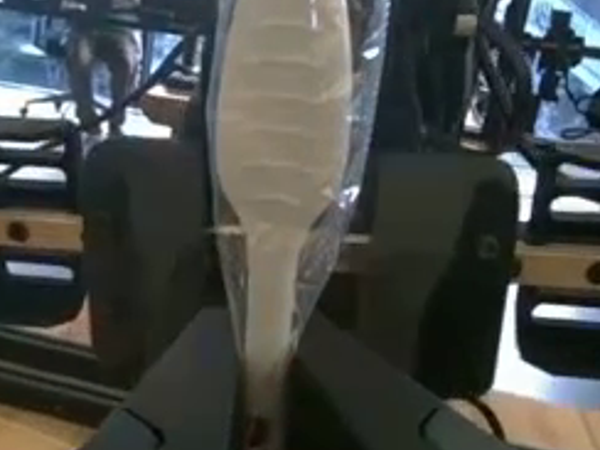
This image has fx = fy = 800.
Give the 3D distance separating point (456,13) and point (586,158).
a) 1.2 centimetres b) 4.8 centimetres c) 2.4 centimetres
b
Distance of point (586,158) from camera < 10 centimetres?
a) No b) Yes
a
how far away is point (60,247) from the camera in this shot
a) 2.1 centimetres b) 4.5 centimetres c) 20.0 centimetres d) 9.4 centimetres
c
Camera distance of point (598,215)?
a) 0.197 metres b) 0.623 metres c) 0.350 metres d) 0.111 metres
a
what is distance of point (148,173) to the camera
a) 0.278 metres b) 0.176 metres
b
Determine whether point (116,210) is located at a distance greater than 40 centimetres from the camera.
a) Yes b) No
b
